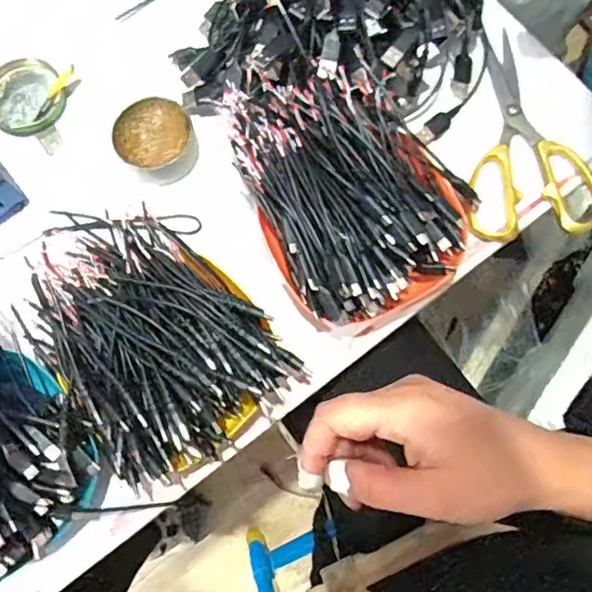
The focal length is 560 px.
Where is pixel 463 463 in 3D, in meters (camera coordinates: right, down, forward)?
(0.082, 0.082, 0.275)

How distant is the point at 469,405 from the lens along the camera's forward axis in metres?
0.287

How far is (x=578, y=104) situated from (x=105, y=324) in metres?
0.406

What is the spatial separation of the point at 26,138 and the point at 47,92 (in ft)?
0.141

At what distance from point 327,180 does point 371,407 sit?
6.74 inches

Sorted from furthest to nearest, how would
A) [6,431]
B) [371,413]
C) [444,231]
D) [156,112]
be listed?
1. [156,112]
2. [444,231]
3. [6,431]
4. [371,413]

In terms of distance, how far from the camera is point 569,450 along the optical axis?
29.1cm

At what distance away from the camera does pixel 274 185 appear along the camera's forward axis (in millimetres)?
385

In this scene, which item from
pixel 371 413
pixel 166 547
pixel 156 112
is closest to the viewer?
pixel 371 413

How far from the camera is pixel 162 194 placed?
452 millimetres

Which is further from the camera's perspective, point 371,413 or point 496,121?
point 496,121

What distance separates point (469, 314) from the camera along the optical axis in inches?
28.55

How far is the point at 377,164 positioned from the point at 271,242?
0.094 metres

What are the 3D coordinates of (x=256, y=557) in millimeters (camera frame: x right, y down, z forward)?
(-57, 379, 818)

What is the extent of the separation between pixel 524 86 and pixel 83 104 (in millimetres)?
374

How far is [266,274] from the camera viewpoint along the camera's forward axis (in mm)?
433

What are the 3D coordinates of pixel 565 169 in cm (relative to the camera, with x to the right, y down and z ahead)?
(21.1, -9.9, 44.1)

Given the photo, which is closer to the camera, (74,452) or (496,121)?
(74,452)

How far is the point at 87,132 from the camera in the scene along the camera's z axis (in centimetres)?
47.1

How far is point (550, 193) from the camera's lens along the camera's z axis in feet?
1.409

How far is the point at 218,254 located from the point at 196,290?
2.69 inches

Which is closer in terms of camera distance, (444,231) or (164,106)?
(444,231)

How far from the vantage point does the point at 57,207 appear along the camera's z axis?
455 millimetres
